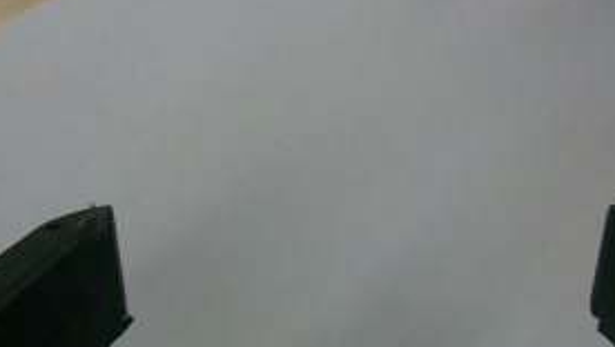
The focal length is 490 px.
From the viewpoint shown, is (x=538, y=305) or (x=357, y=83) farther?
(x=357, y=83)

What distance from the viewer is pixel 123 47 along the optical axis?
30.9 centimetres

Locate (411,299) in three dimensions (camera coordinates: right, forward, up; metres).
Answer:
(0.041, 0.189, -0.050)

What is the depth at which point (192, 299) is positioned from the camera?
0.20 meters

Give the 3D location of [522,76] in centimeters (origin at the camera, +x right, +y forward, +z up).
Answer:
(11.6, 25.8, 5.2)

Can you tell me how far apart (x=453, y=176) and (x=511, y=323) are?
7.1 cm

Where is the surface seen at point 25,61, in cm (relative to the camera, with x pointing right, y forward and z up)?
(-17.8, 31.0, 7.1)

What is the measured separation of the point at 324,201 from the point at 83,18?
22.8 cm

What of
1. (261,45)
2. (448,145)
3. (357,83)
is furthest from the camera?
(261,45)

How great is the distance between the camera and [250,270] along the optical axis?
20.5 centimetres

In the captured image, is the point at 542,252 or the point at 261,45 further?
the point at 261,45

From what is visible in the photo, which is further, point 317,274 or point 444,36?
point 444,36

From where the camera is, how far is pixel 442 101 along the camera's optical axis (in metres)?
0.25

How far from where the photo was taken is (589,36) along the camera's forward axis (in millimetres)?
272

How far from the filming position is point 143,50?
30.6cm

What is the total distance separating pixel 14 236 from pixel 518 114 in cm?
25.0

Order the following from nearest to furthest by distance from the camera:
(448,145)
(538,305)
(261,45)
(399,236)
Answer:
(538,305), (399,236), (448,145), (261,45)

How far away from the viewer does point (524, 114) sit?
0.793ft

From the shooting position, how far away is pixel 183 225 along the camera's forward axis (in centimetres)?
22.2

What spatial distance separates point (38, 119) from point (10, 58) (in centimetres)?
6.8

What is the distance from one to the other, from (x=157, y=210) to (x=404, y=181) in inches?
4.59

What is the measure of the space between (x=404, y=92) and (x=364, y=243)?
0.10m

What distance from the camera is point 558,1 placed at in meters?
0.29
